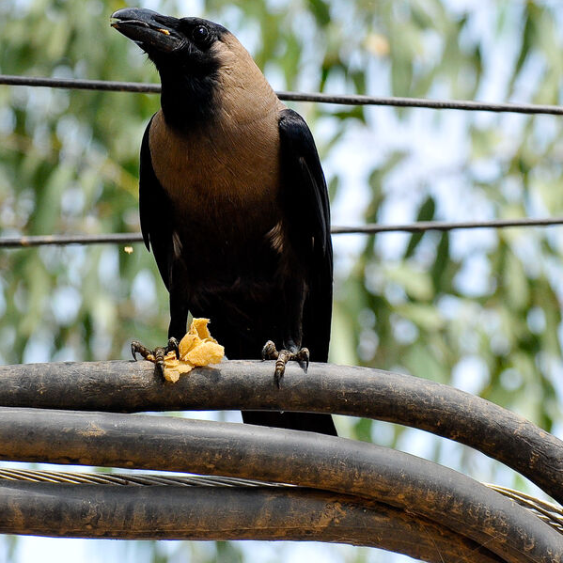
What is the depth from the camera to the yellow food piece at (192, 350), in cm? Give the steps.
Opposite edges: (162, 372), (222, 346)
Actual size across the line of sight ~ 4.1 cm
Apparent size = sqrt((222 - 162)**2 + (372 - 346)**2) = 65 px
Focal length ~ 12030 px
Distance = focal length * actual size / apparent size = 12030 * 4.1 / 65 = 758.8 cm
